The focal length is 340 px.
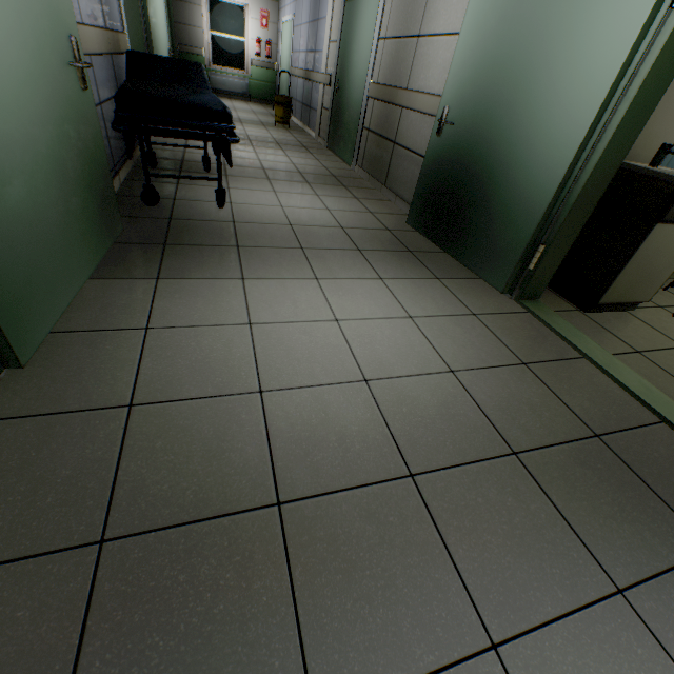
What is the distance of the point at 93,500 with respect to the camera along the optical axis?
1.03m

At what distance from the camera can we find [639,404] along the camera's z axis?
6.00ft

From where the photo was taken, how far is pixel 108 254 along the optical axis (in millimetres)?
2186

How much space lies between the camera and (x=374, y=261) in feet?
9.04

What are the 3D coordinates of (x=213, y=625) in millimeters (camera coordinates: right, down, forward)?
(-313, 729, 853)

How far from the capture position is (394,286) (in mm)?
2459

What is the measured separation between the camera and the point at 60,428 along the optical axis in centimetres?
120

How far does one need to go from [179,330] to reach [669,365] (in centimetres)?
301

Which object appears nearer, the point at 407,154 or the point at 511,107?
the point at 511,107

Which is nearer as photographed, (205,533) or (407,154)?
(205,533)

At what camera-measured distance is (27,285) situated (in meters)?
1.36

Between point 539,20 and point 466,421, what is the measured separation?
98.8 inches

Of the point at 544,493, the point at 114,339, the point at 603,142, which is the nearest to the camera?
the point at 544,493

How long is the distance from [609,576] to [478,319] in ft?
4.87

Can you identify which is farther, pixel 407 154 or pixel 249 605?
pixel 407 154

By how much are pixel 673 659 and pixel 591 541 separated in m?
0.31

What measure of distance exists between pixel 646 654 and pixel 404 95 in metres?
4.62

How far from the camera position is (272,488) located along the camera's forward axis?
3.78 feet

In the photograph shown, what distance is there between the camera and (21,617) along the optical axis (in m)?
0.81

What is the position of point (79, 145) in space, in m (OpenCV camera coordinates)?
(-1.36, -1.01, 1.78)

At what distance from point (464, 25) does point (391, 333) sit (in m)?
2.55

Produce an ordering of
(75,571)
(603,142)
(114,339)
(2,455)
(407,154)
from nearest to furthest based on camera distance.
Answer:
1. (75,571)
2. (2,455)
3. (114,339)
4. (603,142)
5. (407,154)

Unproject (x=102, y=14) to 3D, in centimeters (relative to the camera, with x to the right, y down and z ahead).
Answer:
(-210, -290, 302)
